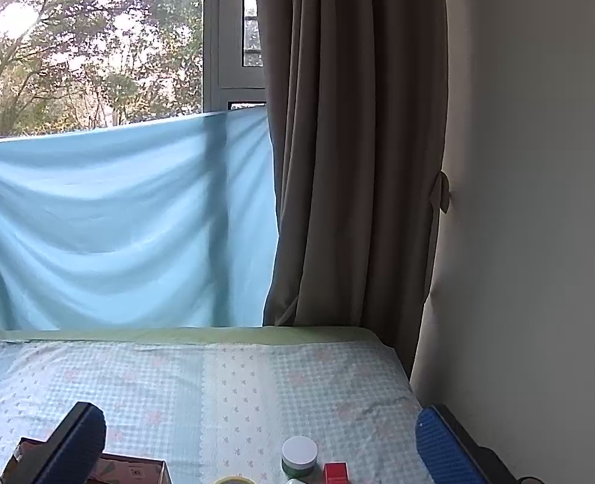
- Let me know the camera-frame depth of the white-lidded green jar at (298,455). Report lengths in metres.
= 0.568
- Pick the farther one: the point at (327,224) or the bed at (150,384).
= point at (327,224)
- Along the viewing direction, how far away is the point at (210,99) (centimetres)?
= 104.2
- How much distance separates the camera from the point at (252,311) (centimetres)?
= 122.6
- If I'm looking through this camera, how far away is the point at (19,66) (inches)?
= 37.2
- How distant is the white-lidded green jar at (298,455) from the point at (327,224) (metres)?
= 0.555
